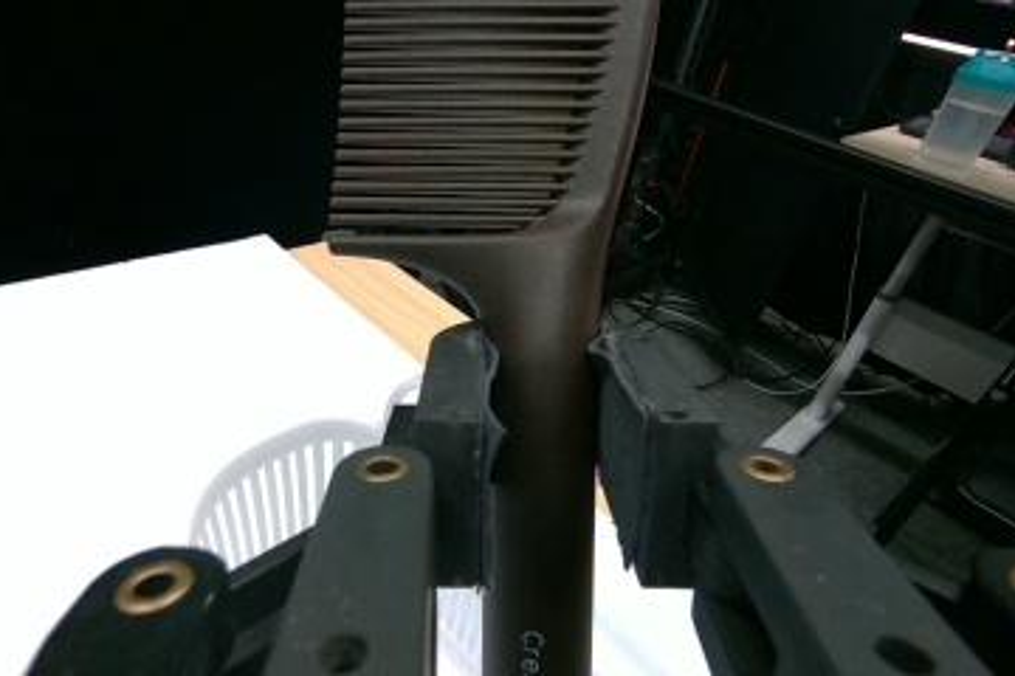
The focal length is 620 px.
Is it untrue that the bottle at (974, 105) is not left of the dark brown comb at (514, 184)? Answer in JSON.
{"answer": "no"}

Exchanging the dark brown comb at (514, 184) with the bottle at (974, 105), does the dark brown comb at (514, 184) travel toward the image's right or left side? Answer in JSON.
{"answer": "right"}

